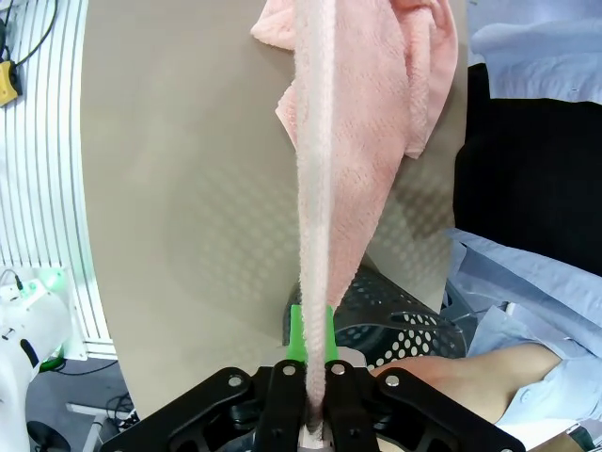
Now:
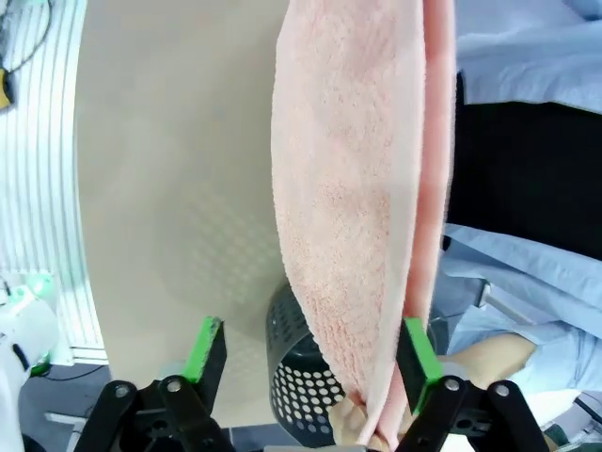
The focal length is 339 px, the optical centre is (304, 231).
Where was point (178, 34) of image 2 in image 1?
[184, 14]
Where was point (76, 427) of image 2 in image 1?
[97, 419]
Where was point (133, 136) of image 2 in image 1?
[139, 123]
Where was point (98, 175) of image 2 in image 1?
[104, 165]
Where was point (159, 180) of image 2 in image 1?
[167, 169]
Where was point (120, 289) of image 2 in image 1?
[130, 284]
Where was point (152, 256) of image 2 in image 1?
[162, 250]
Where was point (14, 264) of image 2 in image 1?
[26, 257]
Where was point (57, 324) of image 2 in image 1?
[71, 319]
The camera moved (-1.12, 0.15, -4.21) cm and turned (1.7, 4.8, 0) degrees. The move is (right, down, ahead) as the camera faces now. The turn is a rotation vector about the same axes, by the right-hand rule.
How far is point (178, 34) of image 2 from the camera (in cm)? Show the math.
In image 1: (184, 14)
Lens distortion: too large to triangulate
Depth ≈ 41.5 cm
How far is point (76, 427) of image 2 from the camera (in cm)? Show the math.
In image 1: (97, 419)
Lens distortion: too large to triangulate
Depth ≈ 145.2 cm
